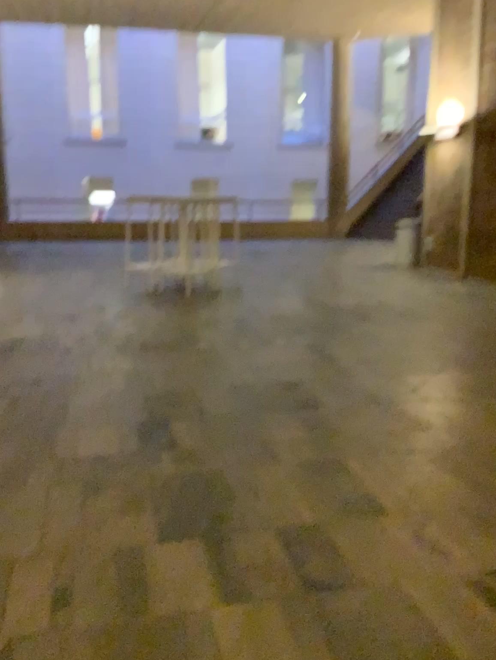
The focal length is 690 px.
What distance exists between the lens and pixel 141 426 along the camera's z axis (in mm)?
3989

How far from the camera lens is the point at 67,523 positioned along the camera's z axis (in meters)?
2.85

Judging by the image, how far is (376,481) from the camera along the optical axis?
3271 mm

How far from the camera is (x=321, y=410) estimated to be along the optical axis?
4276 mm

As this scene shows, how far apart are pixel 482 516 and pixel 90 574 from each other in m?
1.61

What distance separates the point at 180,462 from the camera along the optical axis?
3489mm

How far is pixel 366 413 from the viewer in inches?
166

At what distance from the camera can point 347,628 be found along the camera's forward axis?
2.16 meters

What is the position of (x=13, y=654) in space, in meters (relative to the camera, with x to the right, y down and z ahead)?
(-0.69, 0.95, 2.04)

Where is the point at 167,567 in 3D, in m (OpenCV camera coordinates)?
(-0.29, 0.86, 2.51)

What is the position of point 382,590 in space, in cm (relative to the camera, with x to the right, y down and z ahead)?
(46, 89, 236)

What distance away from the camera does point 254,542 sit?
269 centimetres

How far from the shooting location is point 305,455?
3.58 metres
